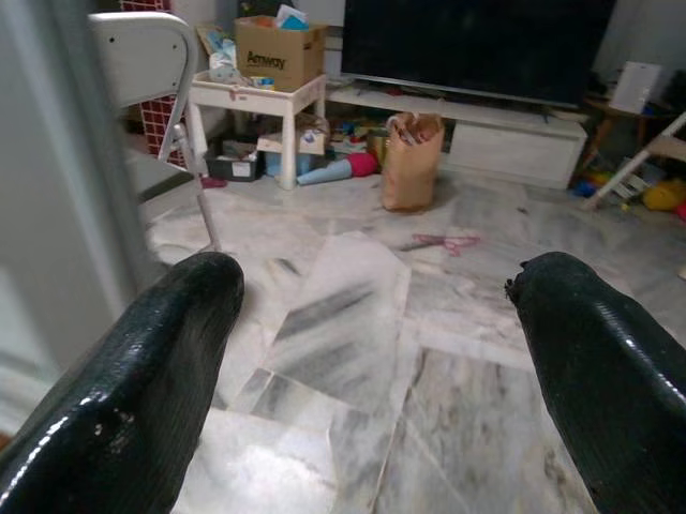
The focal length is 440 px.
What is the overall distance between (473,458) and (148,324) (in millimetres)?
981

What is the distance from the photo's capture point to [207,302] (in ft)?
0.263

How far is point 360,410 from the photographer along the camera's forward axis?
97.7 cm

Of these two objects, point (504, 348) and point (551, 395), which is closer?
point (551, 395)

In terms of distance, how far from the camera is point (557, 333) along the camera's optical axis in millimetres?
82

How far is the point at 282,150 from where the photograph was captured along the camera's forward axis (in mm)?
1803

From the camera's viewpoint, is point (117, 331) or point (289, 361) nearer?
point (117, 331)

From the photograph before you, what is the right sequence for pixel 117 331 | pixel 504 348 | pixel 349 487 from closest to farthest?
pixel 117 331
pixel 349 487
pixel 504 348

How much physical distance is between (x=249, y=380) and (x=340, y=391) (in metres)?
0.216

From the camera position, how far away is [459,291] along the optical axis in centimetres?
135.2

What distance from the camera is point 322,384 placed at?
3.368 feet

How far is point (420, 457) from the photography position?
89.5 cm

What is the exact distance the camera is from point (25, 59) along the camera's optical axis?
0.335 metres

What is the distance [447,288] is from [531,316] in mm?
1308

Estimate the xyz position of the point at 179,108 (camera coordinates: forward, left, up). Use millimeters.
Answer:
(988, 368, 327)

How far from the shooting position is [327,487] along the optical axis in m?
0.835

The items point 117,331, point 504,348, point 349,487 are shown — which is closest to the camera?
point 117,331

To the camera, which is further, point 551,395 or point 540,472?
point 540,472

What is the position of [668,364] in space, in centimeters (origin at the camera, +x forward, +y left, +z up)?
(6.1, -4.6, -1.6)

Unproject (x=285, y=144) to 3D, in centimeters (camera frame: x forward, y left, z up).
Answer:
(178.0, 22.7, 44.2)

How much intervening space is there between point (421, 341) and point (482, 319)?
215 millimetres

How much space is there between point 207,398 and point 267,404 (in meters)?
0.951

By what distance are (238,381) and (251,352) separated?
3.58 inches
